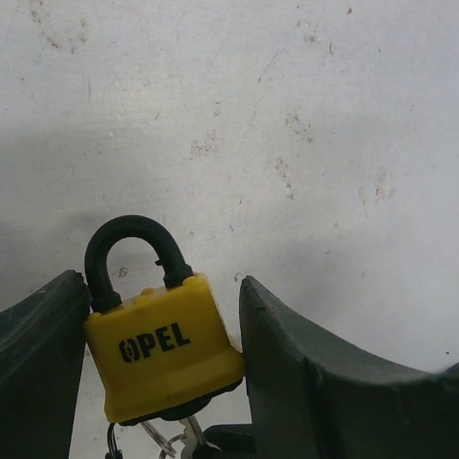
Q1. The padlock at <168, 359>, length end to end? Roughly is fine. Answer in a sentence.
A1. A ruler laid along the padlock at <168, 359> would read about 7 cm.

Q2. Could you tell me whether the padlock at <168, 359> would fit into a gap 2 cm wide? (Y/N)
A2. N

Q3. Tell me the distance from the camera to the padlock at <168, 359>. Roughly is fine. Answer in a sentence.
A3. From where the picture was taken, the padlock at <168, 359> is about 12 cm away.

